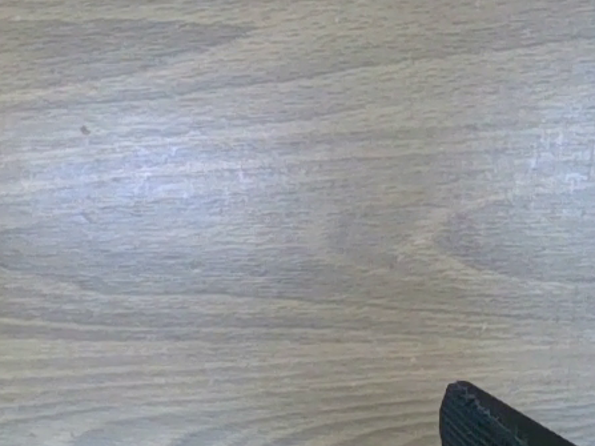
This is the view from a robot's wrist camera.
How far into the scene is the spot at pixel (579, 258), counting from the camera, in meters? Roughly 0.265 m.
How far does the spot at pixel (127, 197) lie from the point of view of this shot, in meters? Roughly 0.287 m.
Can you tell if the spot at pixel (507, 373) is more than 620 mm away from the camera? No.
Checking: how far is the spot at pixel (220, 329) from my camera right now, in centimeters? Roughly 28.1 cm.
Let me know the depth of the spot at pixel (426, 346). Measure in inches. Roughly 10.7 in.
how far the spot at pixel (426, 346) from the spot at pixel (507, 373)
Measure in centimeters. Roughly 2.5 cm.
